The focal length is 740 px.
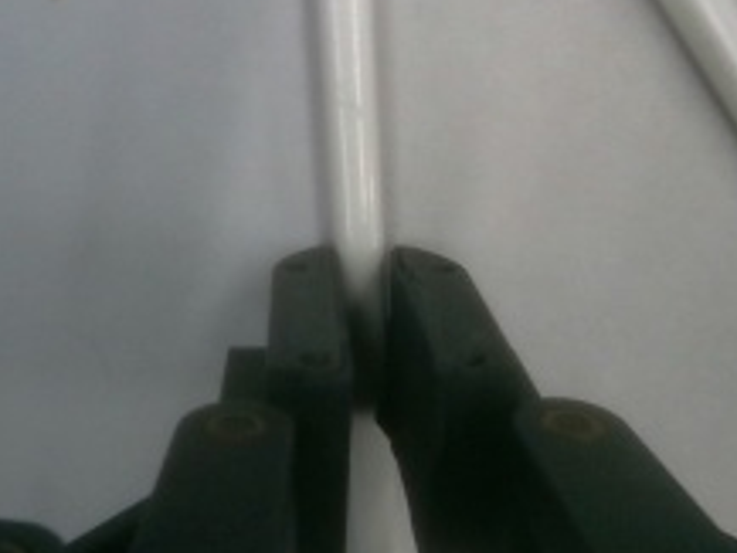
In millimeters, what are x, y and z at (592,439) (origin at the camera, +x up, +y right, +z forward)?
(-14, 20, 68)

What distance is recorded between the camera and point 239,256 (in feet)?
0.353

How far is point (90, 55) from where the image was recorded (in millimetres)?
99

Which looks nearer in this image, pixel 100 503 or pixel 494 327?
pixel 494 327

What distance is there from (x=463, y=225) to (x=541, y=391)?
29 mm

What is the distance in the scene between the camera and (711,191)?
0.370 ft

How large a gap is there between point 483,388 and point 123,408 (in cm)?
6.3

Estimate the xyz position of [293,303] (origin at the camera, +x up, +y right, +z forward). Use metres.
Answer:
(-0.003, -0.008, 0.082)

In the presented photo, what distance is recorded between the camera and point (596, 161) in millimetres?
110

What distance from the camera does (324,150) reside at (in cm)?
10.6

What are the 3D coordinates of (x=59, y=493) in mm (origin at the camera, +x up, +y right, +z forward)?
(-34, -49, 113)

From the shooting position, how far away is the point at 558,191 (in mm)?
110

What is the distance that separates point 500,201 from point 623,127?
2.0 centimetres

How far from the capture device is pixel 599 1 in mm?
105

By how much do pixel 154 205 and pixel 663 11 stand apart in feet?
0.253

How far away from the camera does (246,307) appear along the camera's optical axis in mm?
109

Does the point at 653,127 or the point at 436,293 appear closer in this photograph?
the point at 436,293

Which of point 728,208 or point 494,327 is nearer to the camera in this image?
point 494,327

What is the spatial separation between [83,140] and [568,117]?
0.070 meters

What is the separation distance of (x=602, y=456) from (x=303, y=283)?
0.037 m

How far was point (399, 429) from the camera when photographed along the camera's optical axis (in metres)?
0.086
